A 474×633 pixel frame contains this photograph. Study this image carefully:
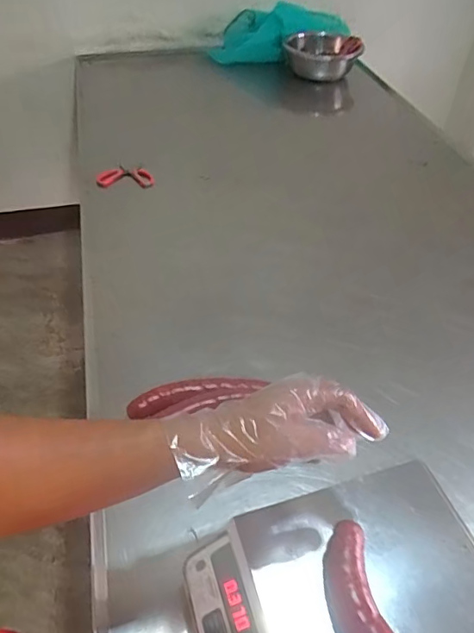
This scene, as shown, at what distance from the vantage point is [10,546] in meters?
1.345

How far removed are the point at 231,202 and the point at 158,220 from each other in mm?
181

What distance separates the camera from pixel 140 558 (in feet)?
2.087

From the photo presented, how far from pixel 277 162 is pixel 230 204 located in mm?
153

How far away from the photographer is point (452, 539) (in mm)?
534

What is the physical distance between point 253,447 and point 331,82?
155.4 cm

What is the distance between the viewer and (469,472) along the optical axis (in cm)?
72.6

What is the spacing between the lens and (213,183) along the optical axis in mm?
1163

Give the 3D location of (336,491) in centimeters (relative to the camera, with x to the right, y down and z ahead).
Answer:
(11.9, 20.9, 59.1)

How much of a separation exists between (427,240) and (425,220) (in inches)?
2.51

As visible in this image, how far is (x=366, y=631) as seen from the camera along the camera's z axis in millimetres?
464

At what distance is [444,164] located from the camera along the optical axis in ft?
4.385

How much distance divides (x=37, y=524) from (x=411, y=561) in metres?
0.382

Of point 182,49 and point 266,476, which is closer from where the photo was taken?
point 266,476

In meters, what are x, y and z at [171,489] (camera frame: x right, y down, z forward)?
(-0.088, 0.233, 0.669)

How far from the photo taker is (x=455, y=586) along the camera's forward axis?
50.9 cm

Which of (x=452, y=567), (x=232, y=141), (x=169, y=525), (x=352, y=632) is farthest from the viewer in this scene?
(x=232, y=141)

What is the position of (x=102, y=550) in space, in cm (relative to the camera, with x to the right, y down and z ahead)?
(-17.0, 29.4, 62.2)

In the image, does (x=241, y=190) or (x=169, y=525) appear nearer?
(x=169, y=525)

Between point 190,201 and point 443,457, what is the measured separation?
30.55 inches

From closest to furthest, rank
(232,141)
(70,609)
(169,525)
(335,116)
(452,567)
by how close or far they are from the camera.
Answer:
(452,567) → (169,525) → (232,141) → (70,609) → (335,116)

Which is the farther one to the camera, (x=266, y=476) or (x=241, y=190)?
(x=241, y=190)

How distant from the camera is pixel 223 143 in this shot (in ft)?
3.669
